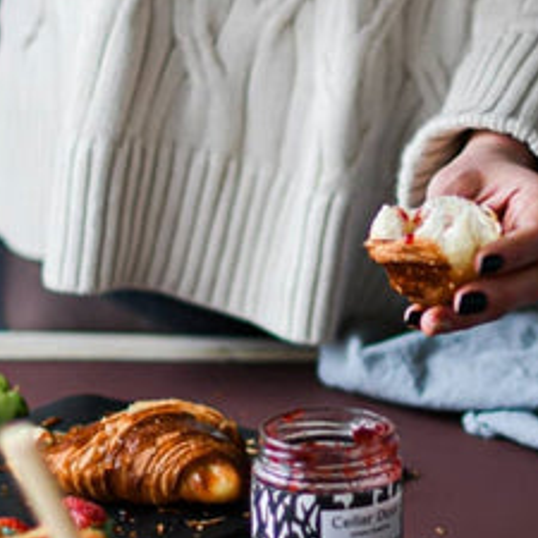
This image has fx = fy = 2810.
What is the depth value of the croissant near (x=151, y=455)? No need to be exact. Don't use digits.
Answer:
one hundred forty-nine centimetres
